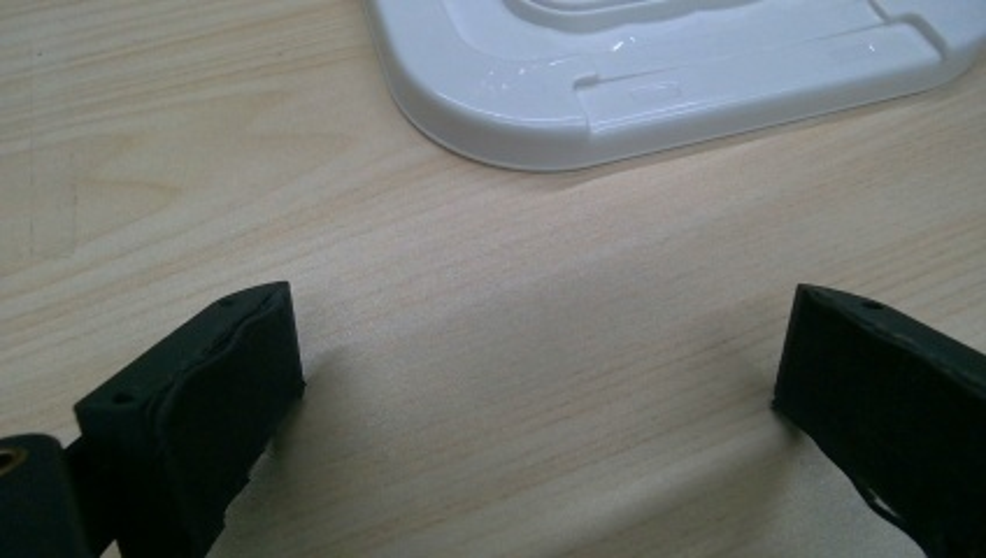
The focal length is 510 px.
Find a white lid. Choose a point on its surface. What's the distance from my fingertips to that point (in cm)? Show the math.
Where the fingertips would meet: pixel (536, 312), depth ≈ 11.4 cm
White lid: pixel (542, 84), depth ≈ 11.7 cm
Ahead = object depth − fingertip depth = 11.7 − 11.4 = 0.3 cm
Right of the fingertips ≈ 0.2 cm
Down from the fingertips ≈ -5.3 cm
Straight-line distance = √(ahead² + right² + down²) = √(0.3² + 0.2² + (-5.3)²) = 5.3 cm
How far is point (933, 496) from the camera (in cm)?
6.1
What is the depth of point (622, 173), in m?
0.121
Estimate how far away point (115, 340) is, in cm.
10.4
